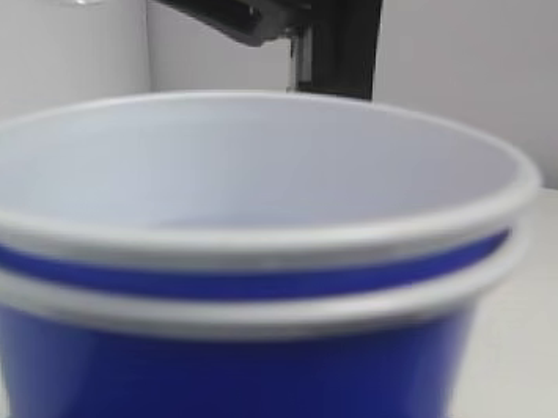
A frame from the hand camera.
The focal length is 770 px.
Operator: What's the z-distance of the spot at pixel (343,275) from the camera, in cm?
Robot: 6.5 cm
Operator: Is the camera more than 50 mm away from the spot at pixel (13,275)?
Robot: Yes
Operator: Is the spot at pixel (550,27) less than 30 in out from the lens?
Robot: Yes
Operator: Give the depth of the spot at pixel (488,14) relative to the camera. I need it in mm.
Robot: 622 mm
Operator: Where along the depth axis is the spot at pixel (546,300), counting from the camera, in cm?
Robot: 45.4 cm
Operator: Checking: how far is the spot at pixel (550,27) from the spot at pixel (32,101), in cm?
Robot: 38.9 cm
